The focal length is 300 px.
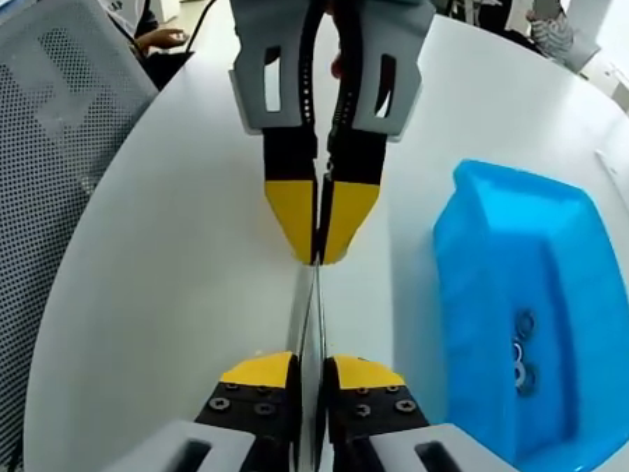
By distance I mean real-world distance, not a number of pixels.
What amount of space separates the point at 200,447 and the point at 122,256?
0.135 meters

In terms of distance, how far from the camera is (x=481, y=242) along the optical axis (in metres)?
0.112

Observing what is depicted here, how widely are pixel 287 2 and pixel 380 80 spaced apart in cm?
4.9

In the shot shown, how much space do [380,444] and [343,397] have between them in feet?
0.082

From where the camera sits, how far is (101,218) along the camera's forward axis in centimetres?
15.9

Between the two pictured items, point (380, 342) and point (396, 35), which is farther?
point (380, 342)

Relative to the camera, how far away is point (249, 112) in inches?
4.28

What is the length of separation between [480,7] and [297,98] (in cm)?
239.8

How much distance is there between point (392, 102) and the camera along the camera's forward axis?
0.109m

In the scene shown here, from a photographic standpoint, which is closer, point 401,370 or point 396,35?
point 396,35

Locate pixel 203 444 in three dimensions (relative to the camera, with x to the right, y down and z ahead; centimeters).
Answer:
(-2.5, 4.8, 5.1)

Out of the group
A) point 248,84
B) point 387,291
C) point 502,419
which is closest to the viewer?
point 502,419

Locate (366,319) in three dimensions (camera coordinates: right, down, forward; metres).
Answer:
(0.026, 0.042, 0.143)

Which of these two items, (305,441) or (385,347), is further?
(385,347)

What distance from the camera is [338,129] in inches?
4.59

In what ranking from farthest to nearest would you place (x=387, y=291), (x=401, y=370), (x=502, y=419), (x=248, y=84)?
1. (x=387, y=291)
2. (x=401, y=370)
3. (x=248, y=84)
4. (x=502, y=419)

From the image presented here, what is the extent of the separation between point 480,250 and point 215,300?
0.127m

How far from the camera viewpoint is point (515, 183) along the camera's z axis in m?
0.138

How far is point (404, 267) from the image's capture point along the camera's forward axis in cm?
16.0

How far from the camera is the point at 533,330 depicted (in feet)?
0.454

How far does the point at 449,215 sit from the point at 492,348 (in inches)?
2.99

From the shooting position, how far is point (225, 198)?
6.88 inches

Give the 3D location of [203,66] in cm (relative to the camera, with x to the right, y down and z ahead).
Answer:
(-12.2, -18.4, 26.7)
